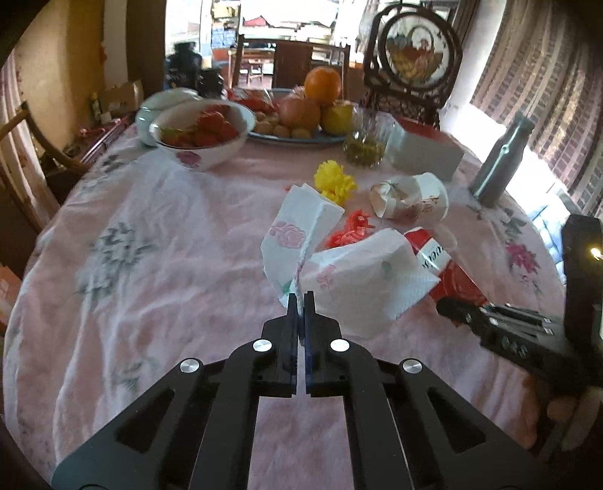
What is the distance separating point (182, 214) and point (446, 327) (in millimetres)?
308

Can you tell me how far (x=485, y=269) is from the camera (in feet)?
0.809

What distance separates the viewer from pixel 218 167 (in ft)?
0.989

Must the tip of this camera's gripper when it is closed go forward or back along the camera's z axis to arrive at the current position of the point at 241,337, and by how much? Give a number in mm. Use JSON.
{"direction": "forward", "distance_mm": 34}

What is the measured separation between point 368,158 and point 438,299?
0.249 metres

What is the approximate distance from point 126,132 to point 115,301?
38.9 cm

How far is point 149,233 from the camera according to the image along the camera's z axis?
0.212 m

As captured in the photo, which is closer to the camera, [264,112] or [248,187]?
[248,187]

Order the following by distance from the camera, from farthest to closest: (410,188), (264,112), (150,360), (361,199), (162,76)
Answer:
(162,76), (264,112), (361,199), (410,188), (150,360)

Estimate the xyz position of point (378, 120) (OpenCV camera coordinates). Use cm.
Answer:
(12.1, -19.2, 32.0)

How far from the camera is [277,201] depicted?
26.9 cm

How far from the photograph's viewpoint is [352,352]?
0.073 meters

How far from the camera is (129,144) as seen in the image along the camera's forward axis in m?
0.314

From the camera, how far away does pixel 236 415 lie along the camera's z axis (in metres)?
0.045

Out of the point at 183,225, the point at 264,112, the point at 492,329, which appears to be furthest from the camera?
the point at 264,112

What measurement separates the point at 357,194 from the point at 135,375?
0.319 meters

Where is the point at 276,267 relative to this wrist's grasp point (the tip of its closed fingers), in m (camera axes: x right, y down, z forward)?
(-0.015, -0.019, 0.002)

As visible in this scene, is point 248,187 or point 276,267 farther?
point 248,187

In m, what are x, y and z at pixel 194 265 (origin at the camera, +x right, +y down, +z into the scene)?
(-0.100, 0.023, 0.198)

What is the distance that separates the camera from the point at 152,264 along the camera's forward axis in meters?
0.190

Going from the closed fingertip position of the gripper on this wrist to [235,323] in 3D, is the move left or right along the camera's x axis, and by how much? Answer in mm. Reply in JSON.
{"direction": "left", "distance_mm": 53}

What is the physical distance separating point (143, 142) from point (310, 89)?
320 mm

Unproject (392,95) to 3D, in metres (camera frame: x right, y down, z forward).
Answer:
(0.210, -0.341, 0.434)

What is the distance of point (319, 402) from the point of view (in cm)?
14.0

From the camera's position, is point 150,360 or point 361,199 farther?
point 361,199

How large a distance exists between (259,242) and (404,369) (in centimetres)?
18.5

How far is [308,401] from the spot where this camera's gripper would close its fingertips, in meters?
0.083
